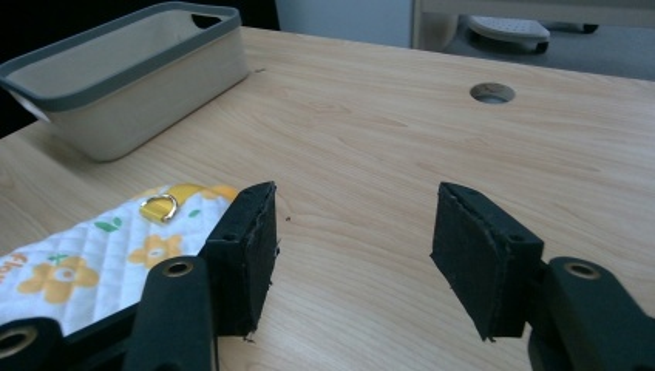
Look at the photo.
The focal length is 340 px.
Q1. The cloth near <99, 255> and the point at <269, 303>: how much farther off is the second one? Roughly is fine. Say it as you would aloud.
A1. Five centimetres.

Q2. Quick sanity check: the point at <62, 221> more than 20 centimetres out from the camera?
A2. Yes.

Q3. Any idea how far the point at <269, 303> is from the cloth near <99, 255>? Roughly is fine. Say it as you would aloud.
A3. Eleven centimetres.

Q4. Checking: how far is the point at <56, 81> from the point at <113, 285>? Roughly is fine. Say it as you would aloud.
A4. Forty-one centimetres.

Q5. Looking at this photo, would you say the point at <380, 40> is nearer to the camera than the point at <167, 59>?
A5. No.

